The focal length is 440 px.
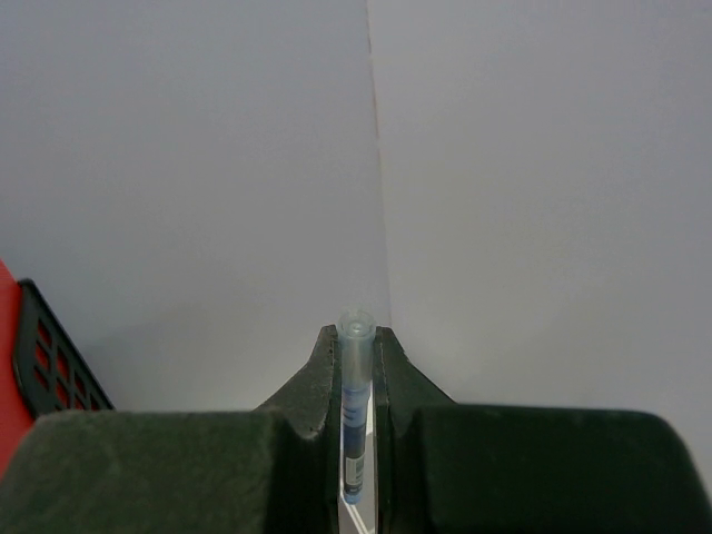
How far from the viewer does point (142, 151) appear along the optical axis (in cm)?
29.5

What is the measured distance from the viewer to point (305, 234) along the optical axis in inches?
15.78

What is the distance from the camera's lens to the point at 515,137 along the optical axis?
10.77 inches

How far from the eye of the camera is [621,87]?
211 mm

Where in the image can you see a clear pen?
(356, 384)

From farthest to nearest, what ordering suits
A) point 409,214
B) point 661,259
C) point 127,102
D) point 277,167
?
point 409,214
point 277,167
point 127,102
point 661,259

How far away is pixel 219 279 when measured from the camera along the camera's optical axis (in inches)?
14.56

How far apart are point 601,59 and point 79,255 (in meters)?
0.338

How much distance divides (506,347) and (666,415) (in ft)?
0.398

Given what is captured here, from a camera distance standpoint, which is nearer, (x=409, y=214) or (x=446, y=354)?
(x=409, y=214)

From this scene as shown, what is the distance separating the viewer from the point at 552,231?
0.278m

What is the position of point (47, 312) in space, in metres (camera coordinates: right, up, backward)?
(-0.176, -0.024, -0.243)

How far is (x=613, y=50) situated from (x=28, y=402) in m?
0.304

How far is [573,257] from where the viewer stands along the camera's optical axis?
0.272 m

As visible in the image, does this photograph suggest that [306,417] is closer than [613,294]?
Yes

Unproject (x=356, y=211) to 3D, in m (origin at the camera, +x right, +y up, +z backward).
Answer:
(-0.005, 0.056, -0.423)

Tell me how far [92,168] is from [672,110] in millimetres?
328

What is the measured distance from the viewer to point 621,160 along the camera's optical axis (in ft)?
0.737
